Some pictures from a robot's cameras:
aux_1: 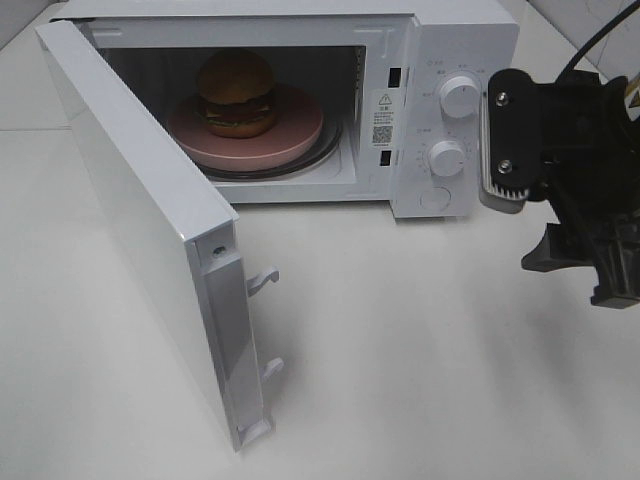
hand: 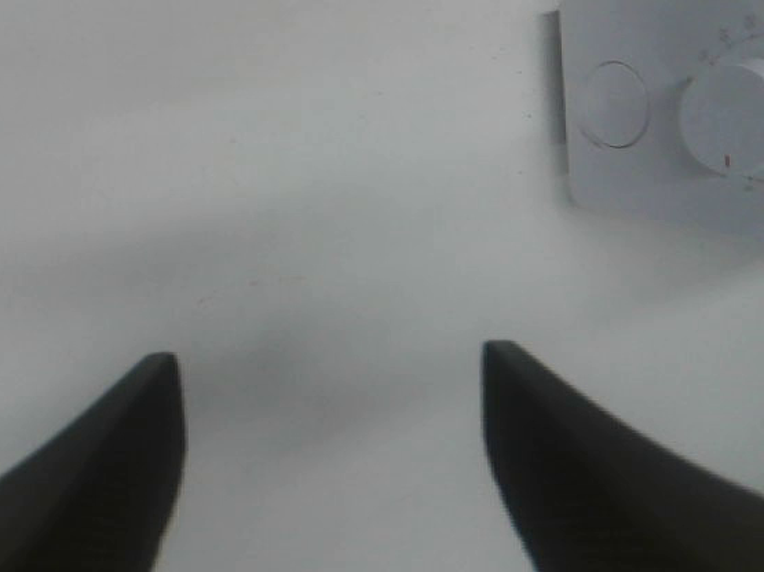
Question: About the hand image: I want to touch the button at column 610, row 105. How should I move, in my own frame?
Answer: right 11.7cm, then up 1.6cm, then forward 17.0cm

